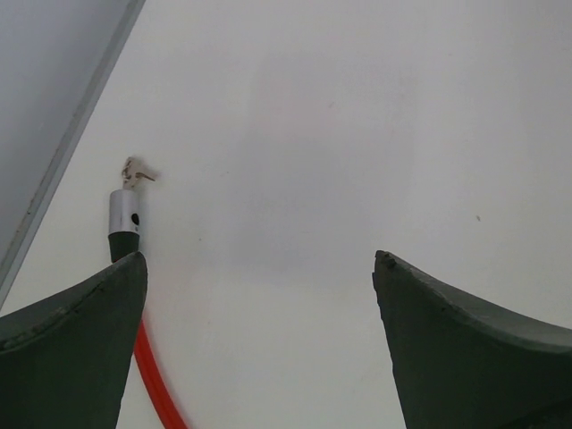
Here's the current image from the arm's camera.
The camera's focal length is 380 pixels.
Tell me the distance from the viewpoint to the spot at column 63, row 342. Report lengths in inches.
3.3 in
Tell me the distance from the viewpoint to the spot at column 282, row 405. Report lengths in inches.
10.3 in
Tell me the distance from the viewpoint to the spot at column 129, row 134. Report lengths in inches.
14.5 in
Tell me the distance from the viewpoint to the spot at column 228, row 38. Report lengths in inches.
16.1 in
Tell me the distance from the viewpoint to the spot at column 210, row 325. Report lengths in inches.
11.3 in
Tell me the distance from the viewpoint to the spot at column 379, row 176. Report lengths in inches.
12.7 in
